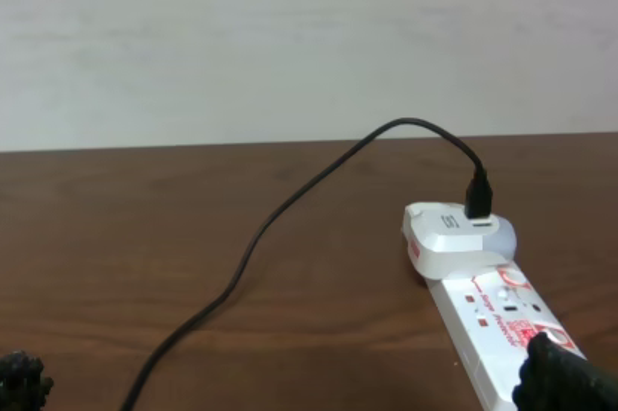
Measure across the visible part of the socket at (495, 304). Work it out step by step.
Physical span ≈ 6.7 cm
Edge pixels: (447, 328), (532, 287)
Apparent span = √((532 − 447)² + (328 − 287)²) = 94 px
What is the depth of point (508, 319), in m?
0.304
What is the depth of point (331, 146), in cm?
60.8
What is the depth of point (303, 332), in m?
0.336
